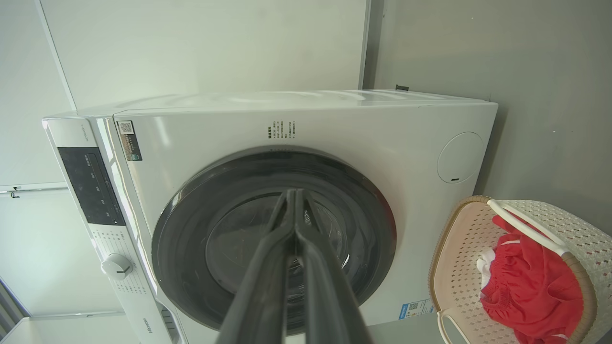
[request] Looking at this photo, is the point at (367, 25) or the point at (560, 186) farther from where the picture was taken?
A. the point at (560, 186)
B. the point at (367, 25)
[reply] B. the point at (367, 25)
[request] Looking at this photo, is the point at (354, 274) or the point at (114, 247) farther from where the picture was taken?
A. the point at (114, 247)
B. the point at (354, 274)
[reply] B. the point at (354, 274)
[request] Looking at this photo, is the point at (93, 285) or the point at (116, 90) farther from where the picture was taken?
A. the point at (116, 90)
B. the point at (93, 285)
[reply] B. the point at (93, 285)
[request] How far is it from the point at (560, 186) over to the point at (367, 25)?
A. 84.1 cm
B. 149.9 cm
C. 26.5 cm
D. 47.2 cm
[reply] A. 84.1 cm
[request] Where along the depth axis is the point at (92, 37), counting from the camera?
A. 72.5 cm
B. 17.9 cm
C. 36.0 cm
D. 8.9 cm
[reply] A. 72.5 cm
